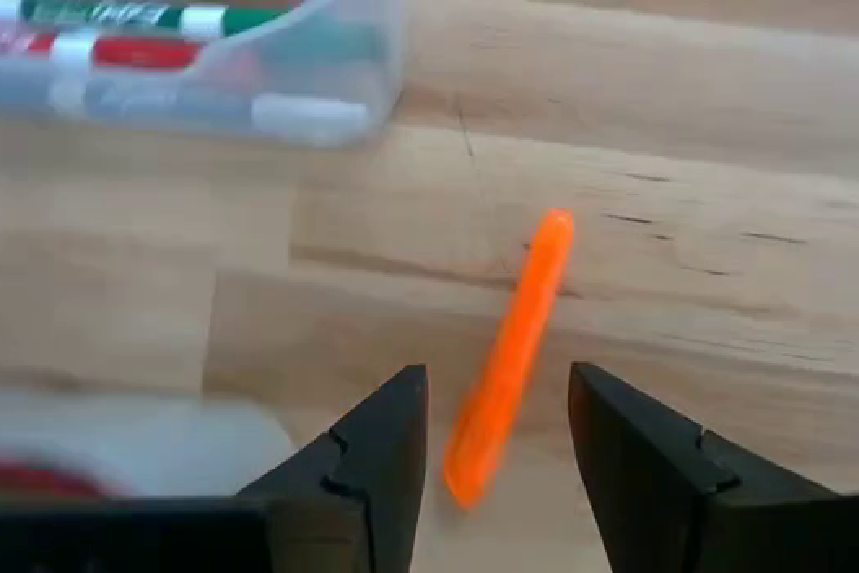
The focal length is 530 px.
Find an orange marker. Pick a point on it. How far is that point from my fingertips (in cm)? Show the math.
Where the fingertips would meet: pixel (506, 384), depth ≈ 10.9 cm
Orange marker: pixel (508, 362), depth ≈ 15.9 cm
Ahead = object depth - fingertip depth = 15.9 - 10.9 = 5.0 cm
Right of the fingertips ≈ 0.5 cm
Down from the fingertips ≈ 0.2 cm
Total distance = sqrt(ahead^2 + right^2 + down^2) = sqrt(5.0^2 + 0.5^2 + 0.2^2) = 5.0 cm
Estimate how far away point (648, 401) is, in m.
0.09
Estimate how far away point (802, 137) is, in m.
0.17
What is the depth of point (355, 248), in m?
0.17
